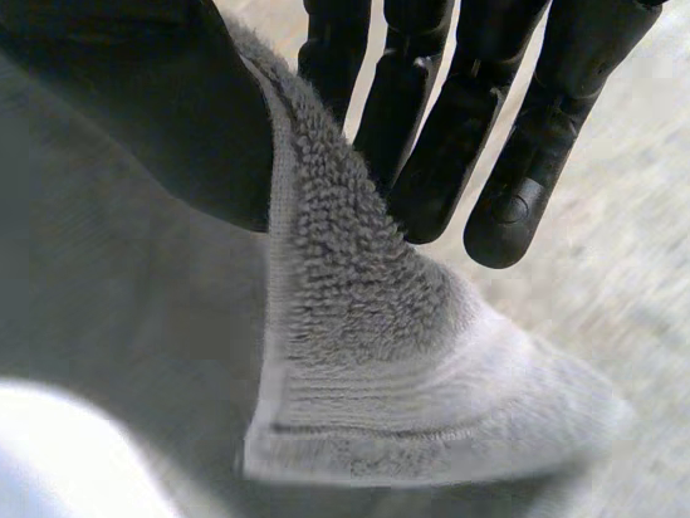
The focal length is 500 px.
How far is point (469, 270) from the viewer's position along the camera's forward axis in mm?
608

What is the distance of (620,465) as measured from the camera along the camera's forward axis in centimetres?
53.1

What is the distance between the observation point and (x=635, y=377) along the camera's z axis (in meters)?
0.549

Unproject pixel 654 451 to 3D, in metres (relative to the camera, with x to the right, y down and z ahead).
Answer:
(0.333, 0.208, 0.529)

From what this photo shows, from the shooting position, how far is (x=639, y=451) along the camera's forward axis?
20.91 inches

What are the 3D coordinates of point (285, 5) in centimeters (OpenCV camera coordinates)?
(-9.6, -41.3, 80.0)

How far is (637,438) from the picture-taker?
0.534 metres

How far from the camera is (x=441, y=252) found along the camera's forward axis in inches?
24.60

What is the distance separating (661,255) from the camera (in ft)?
1.902

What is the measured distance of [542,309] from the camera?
0.587 m

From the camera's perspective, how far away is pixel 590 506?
1.729 feet
